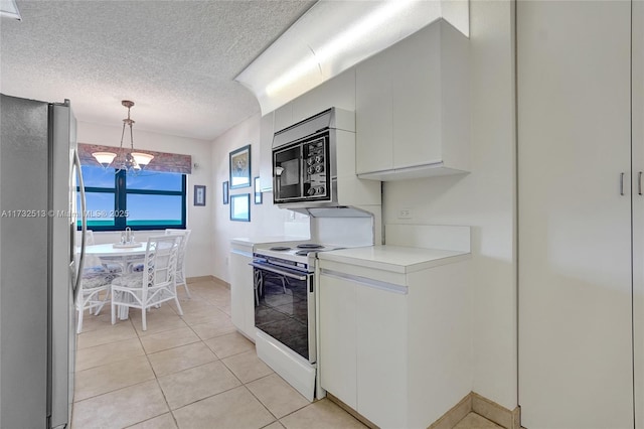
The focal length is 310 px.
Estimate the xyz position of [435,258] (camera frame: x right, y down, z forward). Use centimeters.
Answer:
(61, 23, 167)

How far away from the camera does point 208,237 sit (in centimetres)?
560

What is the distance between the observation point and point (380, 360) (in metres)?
1.61

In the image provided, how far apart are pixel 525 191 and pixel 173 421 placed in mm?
2397

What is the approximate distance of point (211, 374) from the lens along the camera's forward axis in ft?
7.69

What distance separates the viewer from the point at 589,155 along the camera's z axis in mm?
1538

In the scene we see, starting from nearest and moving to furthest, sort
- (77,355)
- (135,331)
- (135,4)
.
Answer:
(135,4)
(77,355)
(135,331)

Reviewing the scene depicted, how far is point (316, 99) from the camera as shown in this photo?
2432mm

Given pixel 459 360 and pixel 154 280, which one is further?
pixel 154 280

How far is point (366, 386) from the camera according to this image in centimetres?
169

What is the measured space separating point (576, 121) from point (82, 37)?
11.0ft

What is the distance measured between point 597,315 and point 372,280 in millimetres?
1091

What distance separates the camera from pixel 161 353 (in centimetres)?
270

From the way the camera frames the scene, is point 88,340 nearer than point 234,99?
Yes

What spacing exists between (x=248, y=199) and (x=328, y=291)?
9.34ft

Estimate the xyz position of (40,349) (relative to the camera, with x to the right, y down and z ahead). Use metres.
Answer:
(-1.32, 0.64, 1.47)

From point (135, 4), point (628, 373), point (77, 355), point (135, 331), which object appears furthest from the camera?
point (135, 331)

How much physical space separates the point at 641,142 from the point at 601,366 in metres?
1.06

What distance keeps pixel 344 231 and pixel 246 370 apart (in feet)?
4.36

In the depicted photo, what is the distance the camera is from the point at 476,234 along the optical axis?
1.88 meters

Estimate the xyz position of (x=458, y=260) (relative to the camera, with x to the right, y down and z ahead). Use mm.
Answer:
(798, 268, 1832)

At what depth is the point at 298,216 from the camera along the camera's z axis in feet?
11.0

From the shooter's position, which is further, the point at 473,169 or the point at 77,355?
the point at 77,355
